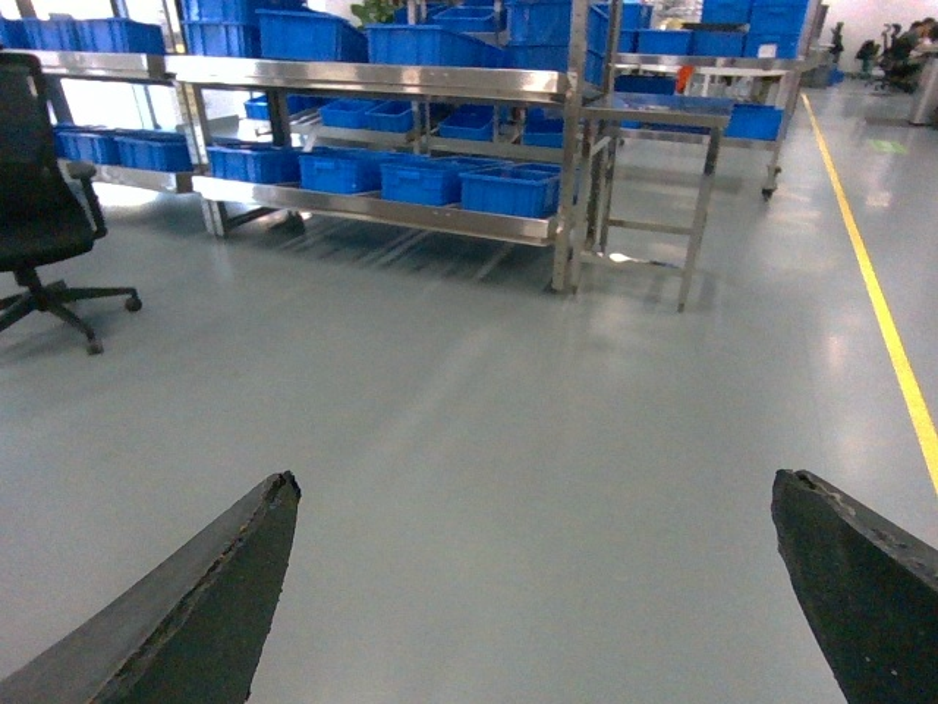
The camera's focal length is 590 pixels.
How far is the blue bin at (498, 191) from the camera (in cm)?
243.3
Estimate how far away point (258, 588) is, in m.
0.084
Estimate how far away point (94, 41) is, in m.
2.729
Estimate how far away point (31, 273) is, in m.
2.076
